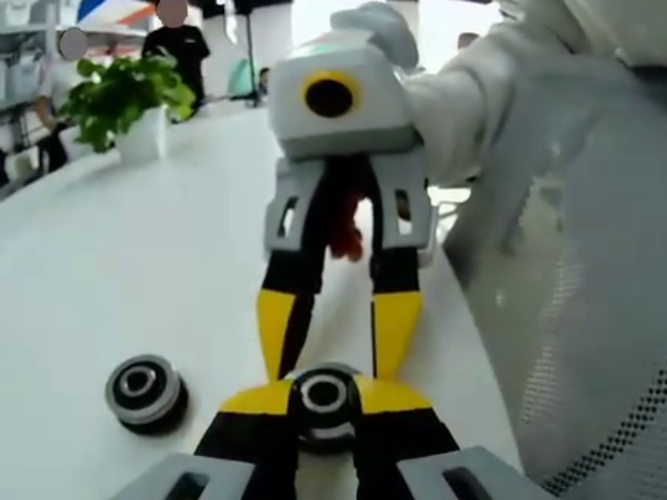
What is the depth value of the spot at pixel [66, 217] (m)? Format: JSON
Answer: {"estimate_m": 0.363}
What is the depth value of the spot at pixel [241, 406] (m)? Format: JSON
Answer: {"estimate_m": 0.084}
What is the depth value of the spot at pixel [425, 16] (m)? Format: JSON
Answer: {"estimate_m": 3.870}
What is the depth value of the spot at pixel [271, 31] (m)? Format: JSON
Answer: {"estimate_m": 4.145}
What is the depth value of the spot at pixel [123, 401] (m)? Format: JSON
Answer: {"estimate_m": 0.107}
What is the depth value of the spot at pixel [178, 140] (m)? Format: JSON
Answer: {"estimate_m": 0.902}
